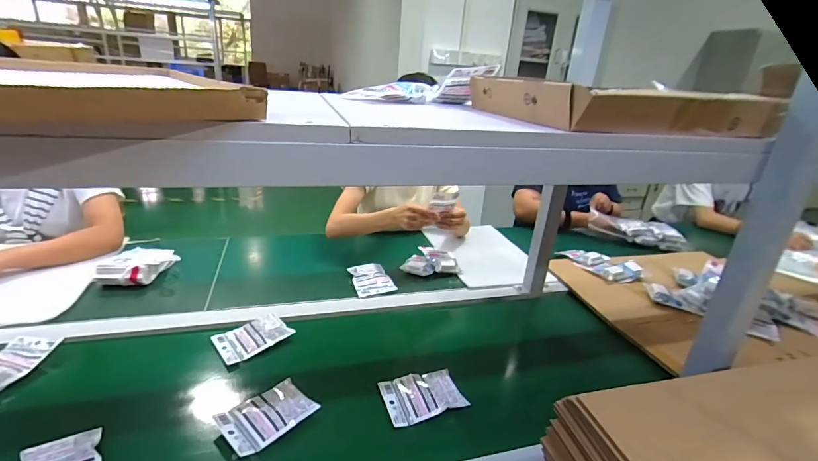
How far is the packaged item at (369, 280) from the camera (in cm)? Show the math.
Opposite edges: (347, 269), (397, 289)
Actual size: about 14.0 cm
Size in pixels = sqrt((397 - 347)^2 + (289 - 269)^2) = 54 px
Focal length: about 390 px
Depth = focal length * actual size / size in pixels = 390 * 14.0 / 54 = 101.1 cm
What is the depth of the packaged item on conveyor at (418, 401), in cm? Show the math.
Opposite edges: (386, 407), (455, 384)
Actual size: about 12.5 cm
Size in pixels = sqrt((455 - 386)^2 + (407 - 384)^2) = 73 px
Depth = focal length * actual size / size in pixels = 390 * 12.5 / 73 = 66.8 cm
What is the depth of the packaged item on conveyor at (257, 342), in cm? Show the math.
Opposite edges: (220, 356), (293, 328)
Actual size: about 15.5 cm
Size in pixels = sqrt((293 - 220)^2 + (356 - 328)^2) = 78 px
Depth = focal length * actual size / size in pixels = 390 * 15.5 / 78 = 77.5 cm
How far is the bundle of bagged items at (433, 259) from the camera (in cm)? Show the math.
Opposite edges: (399, 267), (460, 267)
Actual size: about 17.3 cm
Size in pixels = 460 - 399 = 61 px
Depth = focal length * actual size / size in pixels = 390 * 17.3 / 61 = 110.6 cm
